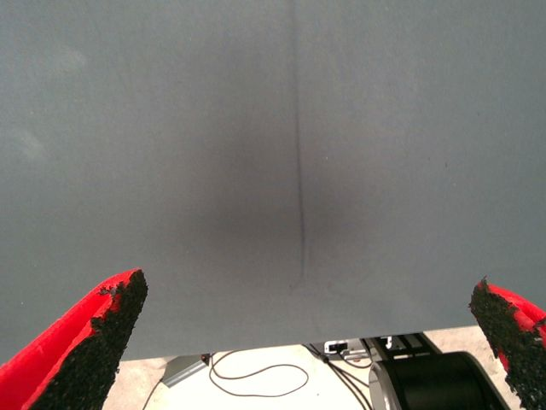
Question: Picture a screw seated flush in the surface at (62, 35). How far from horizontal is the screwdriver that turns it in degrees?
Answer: 90

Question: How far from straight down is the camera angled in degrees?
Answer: 21

